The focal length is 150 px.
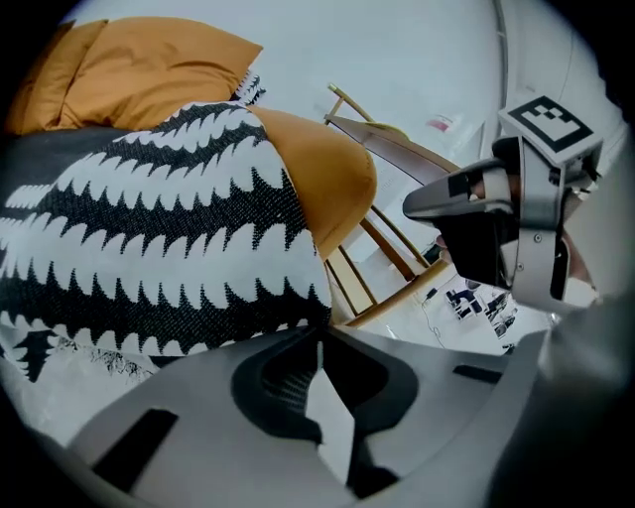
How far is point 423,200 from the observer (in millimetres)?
120

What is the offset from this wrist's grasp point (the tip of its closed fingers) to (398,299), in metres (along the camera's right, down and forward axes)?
(0.199, 0.064, 0.244)

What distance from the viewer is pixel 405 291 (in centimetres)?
32.5

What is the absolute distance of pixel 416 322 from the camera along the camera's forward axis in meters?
1.304

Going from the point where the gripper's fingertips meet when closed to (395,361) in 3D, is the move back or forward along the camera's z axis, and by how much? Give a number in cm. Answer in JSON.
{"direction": "back", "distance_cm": 5.5}

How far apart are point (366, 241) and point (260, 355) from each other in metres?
1.130

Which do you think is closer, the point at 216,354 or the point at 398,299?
the point at 216,354

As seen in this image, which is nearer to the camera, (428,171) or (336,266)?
(428,171)

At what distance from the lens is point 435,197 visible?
0.106 m

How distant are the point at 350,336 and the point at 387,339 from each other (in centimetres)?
2.2

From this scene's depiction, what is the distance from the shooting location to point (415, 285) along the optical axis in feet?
0.955

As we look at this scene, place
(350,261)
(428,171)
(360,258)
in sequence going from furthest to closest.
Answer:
1. (360,258)
2. (350,261)
3. (428,171)

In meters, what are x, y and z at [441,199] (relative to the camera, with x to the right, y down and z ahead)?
(0.102, -0.045, 0.101)

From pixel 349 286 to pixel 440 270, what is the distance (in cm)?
51.2

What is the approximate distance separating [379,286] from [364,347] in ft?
4.985

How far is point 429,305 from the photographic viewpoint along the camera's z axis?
1.567 metres

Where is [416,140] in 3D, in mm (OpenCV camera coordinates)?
(606, -707, 702)

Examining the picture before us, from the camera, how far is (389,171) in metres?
0.807

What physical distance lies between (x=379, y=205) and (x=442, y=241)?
79.6cm

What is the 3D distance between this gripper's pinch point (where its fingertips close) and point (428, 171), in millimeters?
404

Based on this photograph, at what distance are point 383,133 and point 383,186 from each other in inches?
23.10

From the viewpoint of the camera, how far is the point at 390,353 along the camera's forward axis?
0.062 meters

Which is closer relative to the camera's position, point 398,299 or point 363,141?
point 398,299

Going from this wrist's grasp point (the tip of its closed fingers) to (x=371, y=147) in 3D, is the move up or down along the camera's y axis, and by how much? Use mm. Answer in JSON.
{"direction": "up", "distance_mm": 473}

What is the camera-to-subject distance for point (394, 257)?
29.9 cm

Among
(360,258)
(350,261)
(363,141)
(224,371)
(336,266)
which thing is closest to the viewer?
(224,371)

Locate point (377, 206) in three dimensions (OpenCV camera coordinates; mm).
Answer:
(357, -285, 853)
